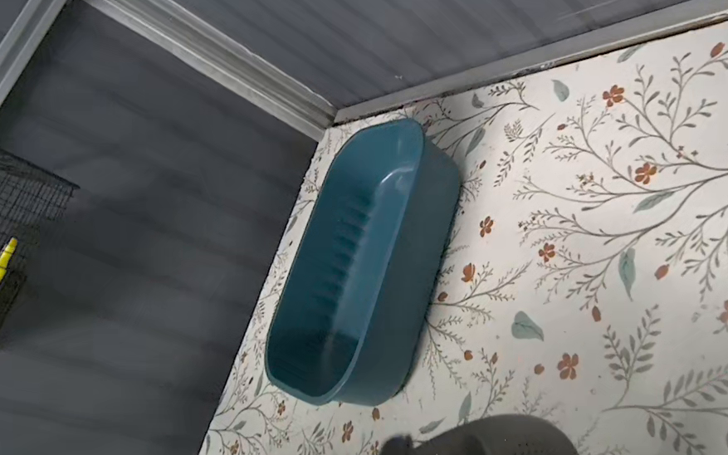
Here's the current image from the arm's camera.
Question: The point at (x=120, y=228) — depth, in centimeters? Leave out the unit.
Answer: 75.2

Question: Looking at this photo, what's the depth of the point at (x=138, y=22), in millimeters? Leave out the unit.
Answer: 742

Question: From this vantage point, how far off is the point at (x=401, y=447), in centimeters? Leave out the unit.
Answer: 9.3

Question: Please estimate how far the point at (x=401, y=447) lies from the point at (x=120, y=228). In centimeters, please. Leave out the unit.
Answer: 72.6

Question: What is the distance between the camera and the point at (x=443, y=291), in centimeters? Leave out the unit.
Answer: 49.1

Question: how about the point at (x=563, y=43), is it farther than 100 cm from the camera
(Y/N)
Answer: N

